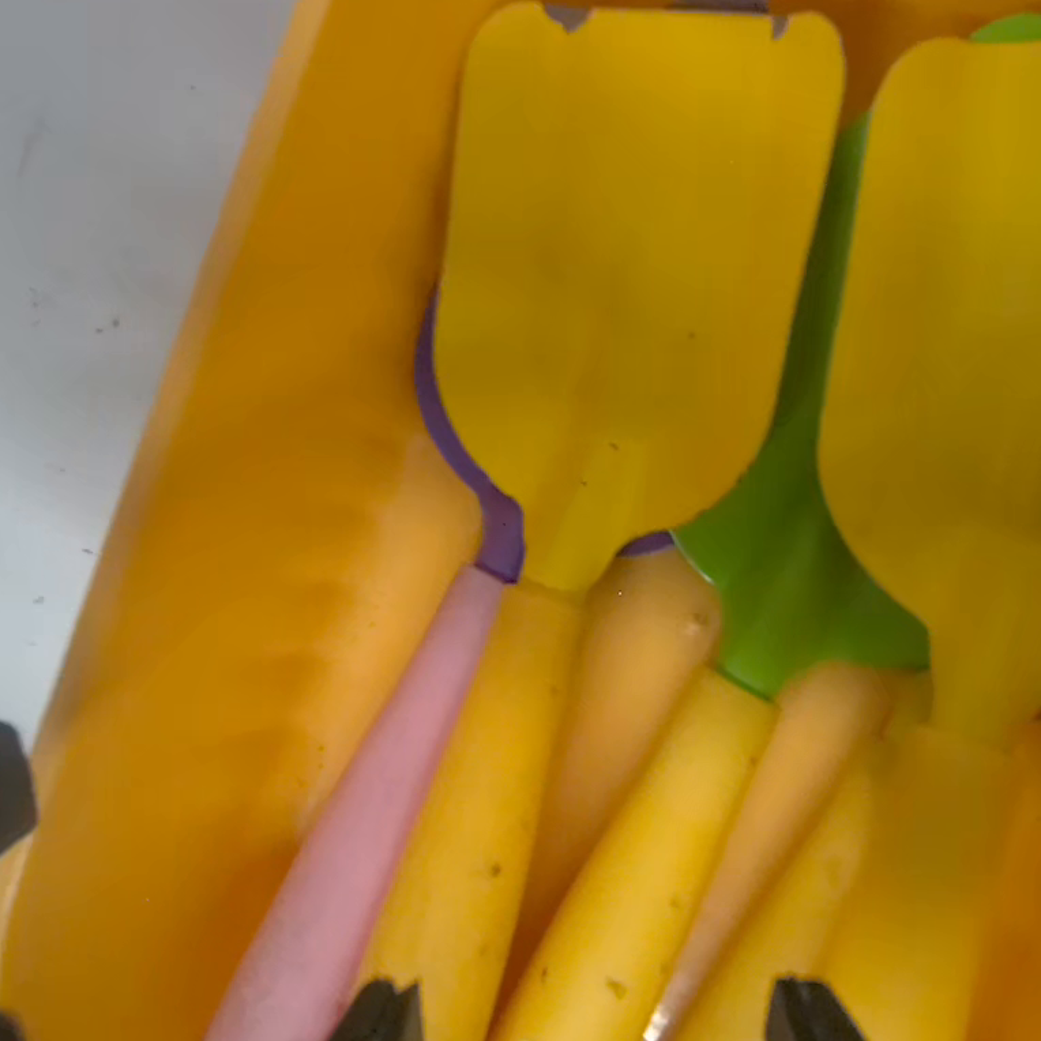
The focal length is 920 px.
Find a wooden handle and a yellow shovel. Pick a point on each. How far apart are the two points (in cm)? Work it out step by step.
Wooden handle: pixel (589, 988), depth ≈ 15.9 cm
Yellow shovel: pixel (643, 126), depth ≈ 16.0 cm
Gap in the image plane ≈ 14.0 cm
Depth gap = 16.0 - 15.9 = 0.1 cm
Distance = √(gap in the image plane² + depth gap²) = √(14.0² + 0.1²) = 14.0 cm
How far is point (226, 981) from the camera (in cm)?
16.9
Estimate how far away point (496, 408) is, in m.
0.170
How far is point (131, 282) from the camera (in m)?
0.219
